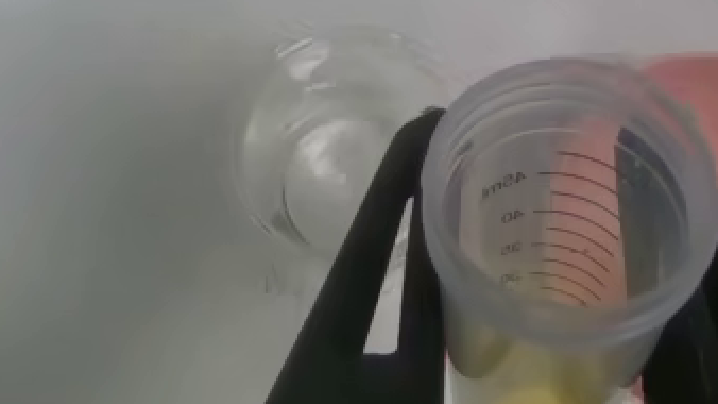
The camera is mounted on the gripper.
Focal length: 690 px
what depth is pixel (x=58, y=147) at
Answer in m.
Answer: I'd say 0.326 m.
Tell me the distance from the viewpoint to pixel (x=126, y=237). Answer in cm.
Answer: Depth: 32.2 cm.
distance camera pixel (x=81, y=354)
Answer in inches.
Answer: 12.5 in or so.
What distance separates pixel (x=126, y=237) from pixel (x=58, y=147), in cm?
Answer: The distance is about 4.9 cm.
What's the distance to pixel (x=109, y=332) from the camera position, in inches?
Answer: Depth: 12.5 in.
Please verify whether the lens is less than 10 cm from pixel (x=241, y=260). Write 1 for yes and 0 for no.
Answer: 0
